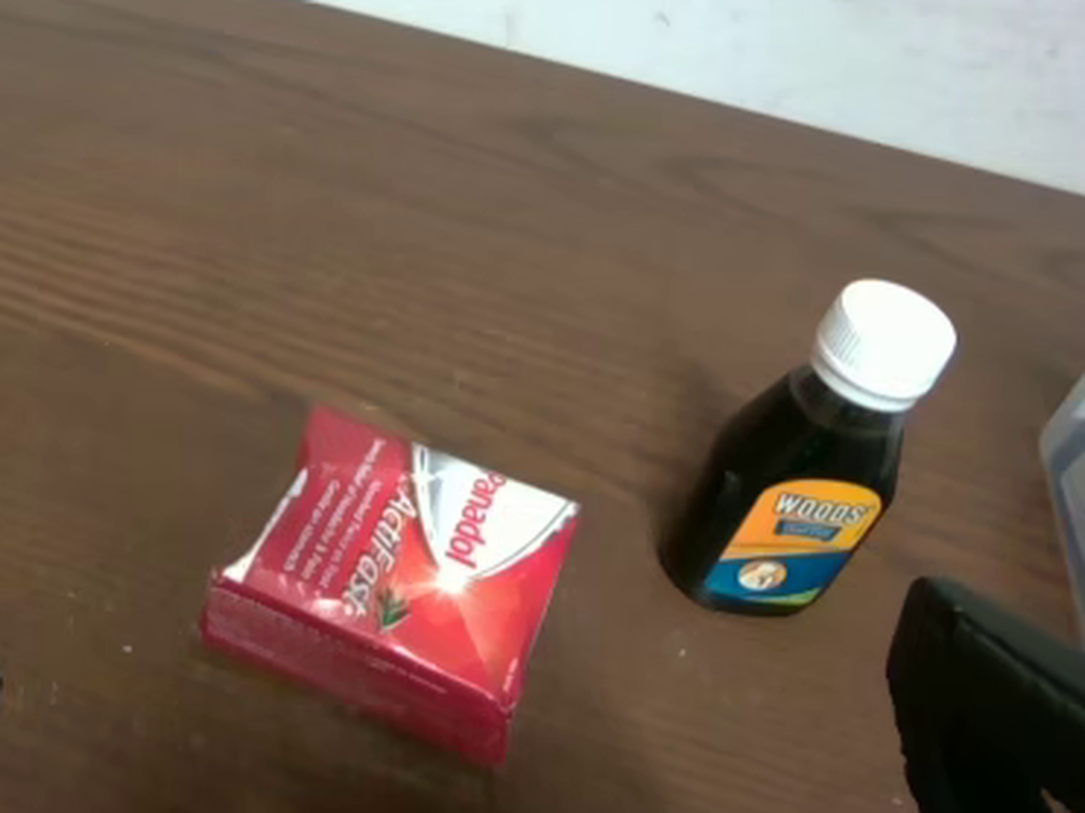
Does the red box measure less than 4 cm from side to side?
nope
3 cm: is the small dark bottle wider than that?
yep
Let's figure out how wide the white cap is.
about 3.0 cm
